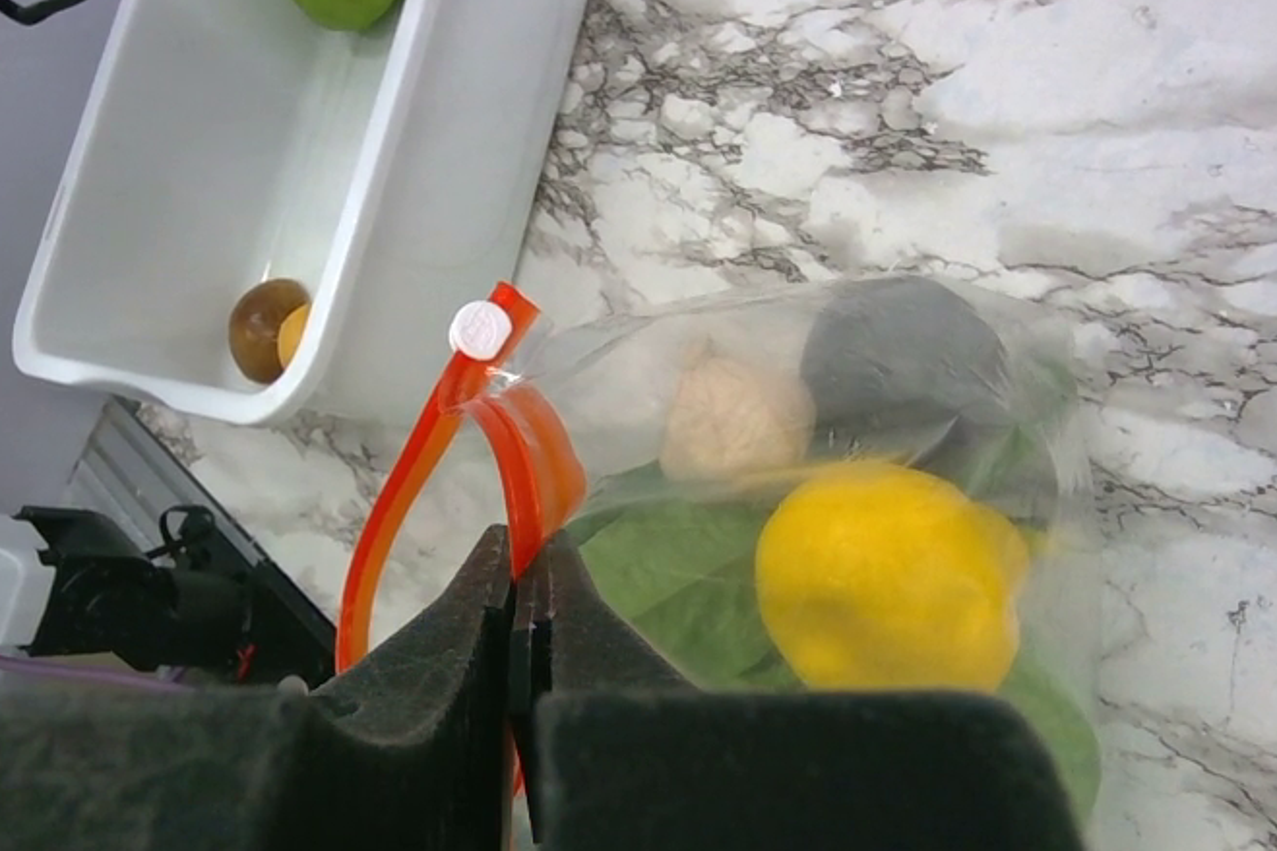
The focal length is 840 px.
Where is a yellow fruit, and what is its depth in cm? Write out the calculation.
Location: (888, 559)
Opposite edges: (756, 574), (1021, 577)
Size in the image = sqrt((1021 - 756)^2 + (577 - 574)^2) = 265 px
Actual size ≈ 7.0 cm
Distance from the camera = focal length * actual size / size in the image = 840 * 7.0 / 265 = 22.2 cm
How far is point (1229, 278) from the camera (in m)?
0.309
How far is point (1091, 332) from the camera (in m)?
0.330
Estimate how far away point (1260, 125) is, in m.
0.314
